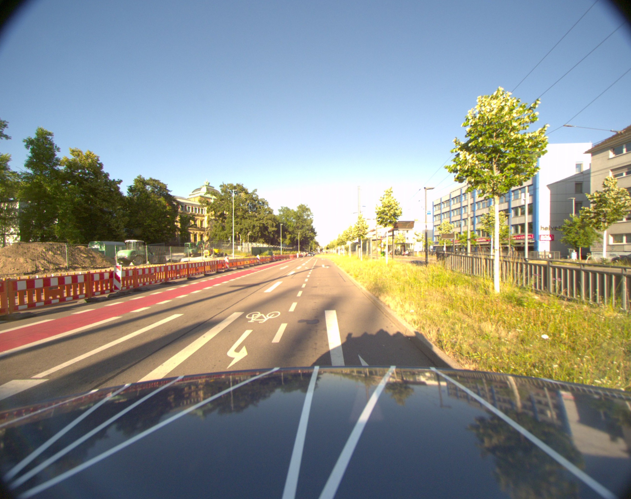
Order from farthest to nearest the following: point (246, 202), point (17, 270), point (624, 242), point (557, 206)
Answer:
point (246, 202) → point (557, 206) → point (624, 242) → point (17, 270)

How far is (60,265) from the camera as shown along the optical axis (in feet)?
52.3

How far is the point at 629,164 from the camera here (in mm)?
26790

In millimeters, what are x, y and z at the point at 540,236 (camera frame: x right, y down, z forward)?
(38482, -2269, 38221)

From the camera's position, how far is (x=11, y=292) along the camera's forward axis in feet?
20.8

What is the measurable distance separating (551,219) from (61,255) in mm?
63178

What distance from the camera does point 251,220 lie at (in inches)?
2555

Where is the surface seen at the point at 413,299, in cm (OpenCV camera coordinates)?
(297, 152, 680)

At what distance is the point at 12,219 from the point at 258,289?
183 ft

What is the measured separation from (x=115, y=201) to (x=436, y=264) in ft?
162

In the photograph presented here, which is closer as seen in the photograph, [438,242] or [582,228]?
[582,228]

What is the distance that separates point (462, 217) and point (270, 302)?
65984mm

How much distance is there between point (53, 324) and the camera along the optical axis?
6.04m

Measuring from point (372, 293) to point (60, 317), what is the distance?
9670 mm

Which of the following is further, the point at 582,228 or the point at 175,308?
the point at 582,228

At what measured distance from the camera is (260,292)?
956cm

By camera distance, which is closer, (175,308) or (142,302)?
(175,308)

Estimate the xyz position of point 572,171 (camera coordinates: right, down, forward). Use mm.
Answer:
(43691, -13204, 38162)

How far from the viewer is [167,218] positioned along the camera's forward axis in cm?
4454

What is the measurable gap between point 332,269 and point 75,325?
51.6ft

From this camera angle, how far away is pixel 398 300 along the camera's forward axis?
261 inches

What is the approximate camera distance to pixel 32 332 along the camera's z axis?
5.40m

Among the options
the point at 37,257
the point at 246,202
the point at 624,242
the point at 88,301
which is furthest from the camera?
the point at 246,202
